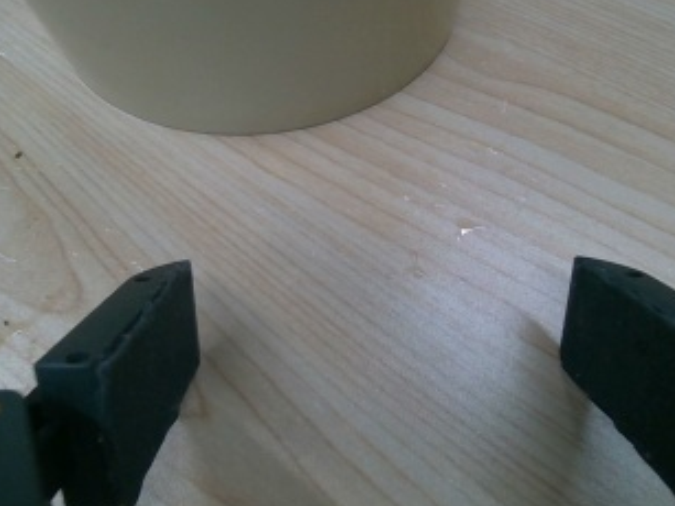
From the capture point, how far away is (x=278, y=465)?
9.2 centimetres

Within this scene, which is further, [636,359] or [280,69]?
[280,69]

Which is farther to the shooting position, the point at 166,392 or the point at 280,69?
the point at 280,69

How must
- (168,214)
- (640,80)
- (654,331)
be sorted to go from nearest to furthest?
(654,331) < (168,214) < (640,80)

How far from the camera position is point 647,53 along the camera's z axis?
146 mm

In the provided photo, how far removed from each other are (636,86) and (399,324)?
0.342 feet

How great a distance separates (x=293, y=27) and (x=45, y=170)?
3.04 inches

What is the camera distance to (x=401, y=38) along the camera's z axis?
0.123 meters

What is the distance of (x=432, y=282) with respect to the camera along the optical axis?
0.362 feet

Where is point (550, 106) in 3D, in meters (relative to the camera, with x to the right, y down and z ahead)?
(0.061, -0.042, 0.136)

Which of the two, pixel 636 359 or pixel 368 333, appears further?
pixel 368 333

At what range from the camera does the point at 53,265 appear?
113mm

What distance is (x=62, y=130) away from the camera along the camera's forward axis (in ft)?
0.439

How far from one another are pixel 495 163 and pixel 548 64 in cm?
4.4

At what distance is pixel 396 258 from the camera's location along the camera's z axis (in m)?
0.114

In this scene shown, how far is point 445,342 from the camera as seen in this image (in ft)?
0.340

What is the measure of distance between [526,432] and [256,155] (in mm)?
92

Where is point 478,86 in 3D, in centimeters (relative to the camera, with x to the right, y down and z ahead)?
(4.1, -4.9, 14.0)

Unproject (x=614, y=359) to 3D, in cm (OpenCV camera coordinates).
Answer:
(4.4, 1.7, 7.5)

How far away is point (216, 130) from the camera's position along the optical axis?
131mm

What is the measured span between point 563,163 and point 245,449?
10.5 cm

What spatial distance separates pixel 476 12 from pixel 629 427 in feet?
0.445

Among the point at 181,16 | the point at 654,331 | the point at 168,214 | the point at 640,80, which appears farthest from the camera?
the point at 640,80
